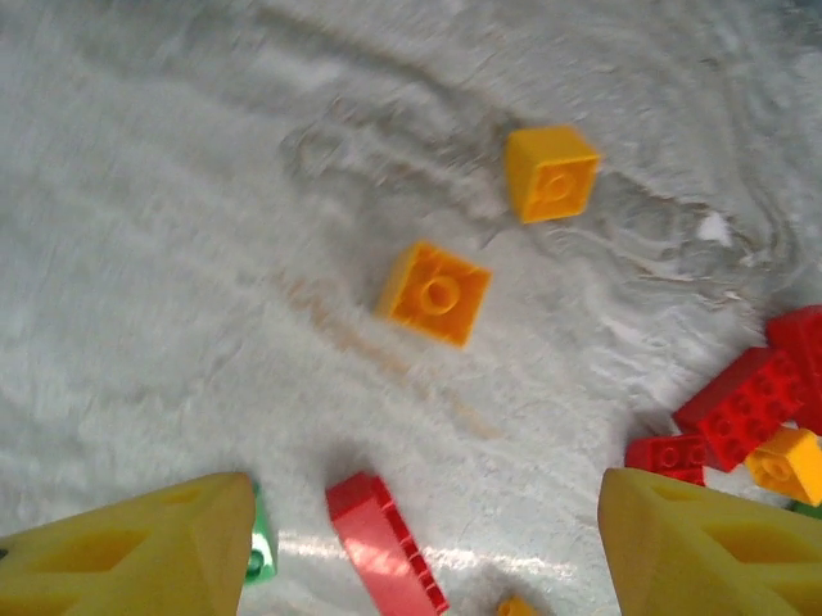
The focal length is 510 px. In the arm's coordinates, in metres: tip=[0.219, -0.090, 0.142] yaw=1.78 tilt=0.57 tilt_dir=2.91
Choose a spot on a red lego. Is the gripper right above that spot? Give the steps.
Red lego: pixel (378, 542)
Going straight down, the gripper lands at: (344, 407)
Error right in the image ≈ 0.010 m
Error up in the image ≈ -0.048 m
Image right, in the arm's axes = (cos(yaw), sin(yaw)) = (cos(1.78), sin(1.78)) = (-0.208, 0.978)
Image up, in the arm's axes = (-sin(yaw), cos(yaw)) = (-0.978, -0.208)
Move = error right × image right + error up × image up = 0.010 × (-0.208, 0.978) + (-0.048) × (-0.978, -0.208) = (0.045, 0.020) m
Goal = tip + move = (0.219, -0.090) + (0.045, 0.020) = (0.264, -0.070) m
Distance to move = √(0.045² + 0.020²) = 0.049 m
Lined up (within 0.02 m)? 0.049 ≥ 0.02, so no
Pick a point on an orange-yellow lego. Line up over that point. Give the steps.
Orange-yellow lego: pixel (434, 289)
Going straight down, the gripper lands at: (344, 407)
Error right in the image ≈ 0.030 m
Error up in the image ≈ 0.049 m
Image right, in the arm's axes = (cos(yaw), sin(yaw)) = (cos(1.78), sin(1.78)) = (-0.208, 0.978)
Image up, in the arm's axes = (-sin(yaw), cos(yaw)) = (-0.978, -0.208)
Move = error right × image right + error up × image up = 0.030 × (-0.208, 0.978) + 0.049 × (-0.978, -0.208) = (-0.054, 0.019) m
Goal = tip + move = (0.219, -0.090) + (-0.054, 0.019) = (0.165, -0.071) m
Distance to move = √((-0.054)² + 0.019²) = 0.057 m
Lined up already (within 0.02 m)? 0.057 ≥ 0.02, so no
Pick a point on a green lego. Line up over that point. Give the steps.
Green lego: pixel (261, 570)
Going straight down, the gripper lands at: (344, 407)
Error right in the image ≈ -0.034 m
Error up in the image ≈ -0.062 m
Image right, in the arm's axes = (cos(yaw), sin(yaw)) = (cos(1.78), sin(1.78)) = (-0.208, 0.978)
Image up, in the arm's axes = (-sin(yaw), cos(yaw)) = (-0.978, -0.208)
Move = error right × image right + error up × image up = -0.034 × (-0.208, 0.978) + (-0.062) × (-0.978, -0.208) = (0.068, -0.020) m
Goal = tip + move = (0.219, -0.090) + (0.068, -0.020) = (0.287, -0.110) m
Distance to move = √(0.068² + (-0.020)²) = 0.071 m
Lined up already (within 0.02 m)? 0.071 ≥ 0.02, so no
